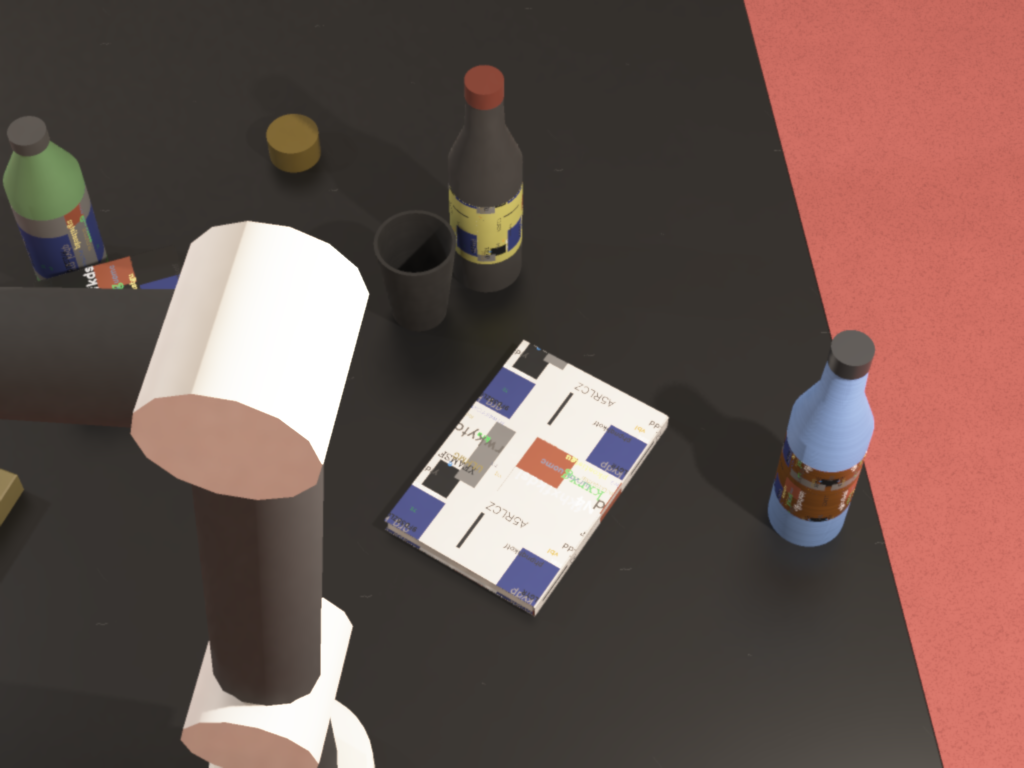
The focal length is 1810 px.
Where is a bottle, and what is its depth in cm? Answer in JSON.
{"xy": [486, 188], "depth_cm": 142.5}
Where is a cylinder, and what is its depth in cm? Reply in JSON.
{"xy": [293, 143], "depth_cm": 159.7}
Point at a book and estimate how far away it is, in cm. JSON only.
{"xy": [527, 476], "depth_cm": 142.4}
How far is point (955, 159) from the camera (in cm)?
244.8
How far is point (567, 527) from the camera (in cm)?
139.9
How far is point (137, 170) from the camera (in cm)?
161.3
